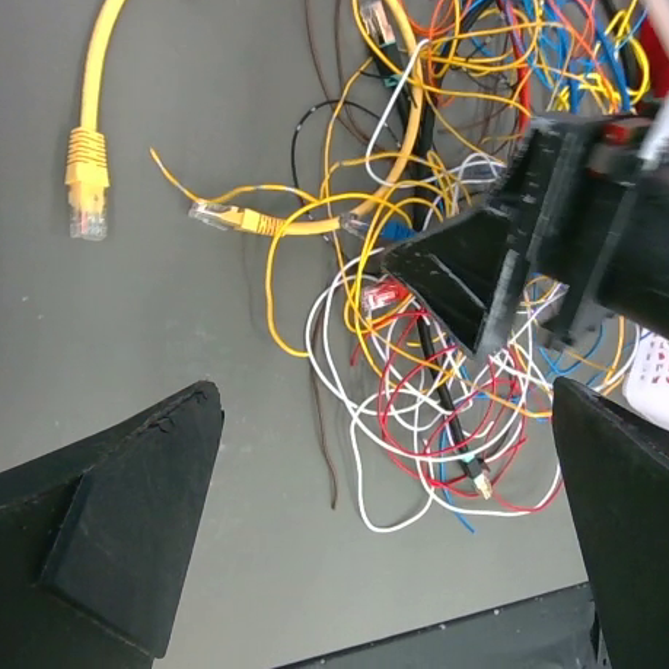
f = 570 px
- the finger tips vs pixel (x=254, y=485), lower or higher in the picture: Higher.
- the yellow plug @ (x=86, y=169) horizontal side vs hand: Left.
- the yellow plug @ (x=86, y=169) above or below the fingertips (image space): Above.
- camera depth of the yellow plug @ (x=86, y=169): 0.220 meters.
